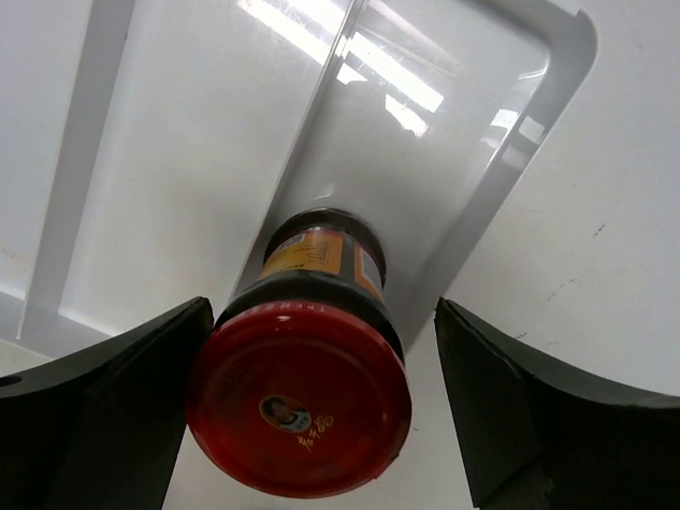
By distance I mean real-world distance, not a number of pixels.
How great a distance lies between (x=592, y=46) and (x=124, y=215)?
24.5 centimetres

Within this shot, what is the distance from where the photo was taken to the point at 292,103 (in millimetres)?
216

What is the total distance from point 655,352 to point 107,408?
1.000 ft

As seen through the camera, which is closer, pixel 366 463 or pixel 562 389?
pixel 562 389

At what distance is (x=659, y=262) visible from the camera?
9.50 inches

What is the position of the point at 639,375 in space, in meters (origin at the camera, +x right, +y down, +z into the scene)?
(0.193, 0.078, 0.267)

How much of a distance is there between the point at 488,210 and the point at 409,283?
0.061 m

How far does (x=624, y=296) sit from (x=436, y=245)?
0.393 ft

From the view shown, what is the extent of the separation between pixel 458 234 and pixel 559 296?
0.076m

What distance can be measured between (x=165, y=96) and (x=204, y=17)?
0.043 metres

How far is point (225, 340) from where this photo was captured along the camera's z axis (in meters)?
0.108

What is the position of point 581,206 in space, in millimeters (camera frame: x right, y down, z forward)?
(134, -27, 232)

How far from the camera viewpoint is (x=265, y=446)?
0.117 meters

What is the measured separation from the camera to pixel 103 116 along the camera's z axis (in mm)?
221

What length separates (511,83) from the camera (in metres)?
0.211

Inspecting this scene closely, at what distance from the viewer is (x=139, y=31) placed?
0.207 meters

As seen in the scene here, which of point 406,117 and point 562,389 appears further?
point 406,117

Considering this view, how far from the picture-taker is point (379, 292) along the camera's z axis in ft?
0.555

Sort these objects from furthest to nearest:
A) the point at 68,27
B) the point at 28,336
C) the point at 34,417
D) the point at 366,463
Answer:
the point at 28,336
the point at 68,27
the point at 366,463
the point at 34,417

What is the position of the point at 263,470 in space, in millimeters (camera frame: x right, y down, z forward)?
(-22, 62, 119)

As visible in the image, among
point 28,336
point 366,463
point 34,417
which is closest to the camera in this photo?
point 34,417

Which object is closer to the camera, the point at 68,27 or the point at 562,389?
the point at 562,389

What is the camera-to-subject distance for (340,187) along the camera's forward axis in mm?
231
